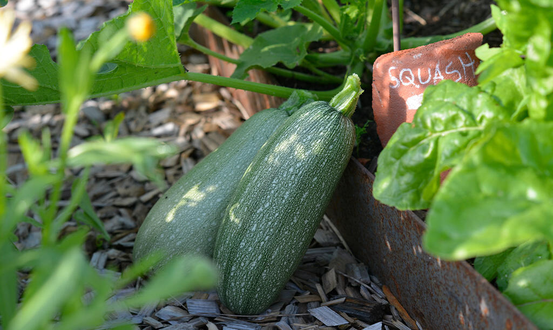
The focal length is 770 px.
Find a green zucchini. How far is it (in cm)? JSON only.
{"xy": [283, 201], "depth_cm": 79.2}
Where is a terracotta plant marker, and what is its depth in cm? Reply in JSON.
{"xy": [417, 76], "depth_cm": 81.2}
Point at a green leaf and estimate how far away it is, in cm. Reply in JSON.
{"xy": [432, 143], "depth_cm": 68.5}
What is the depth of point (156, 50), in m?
0.86
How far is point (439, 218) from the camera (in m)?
0.57
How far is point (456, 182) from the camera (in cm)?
58.8
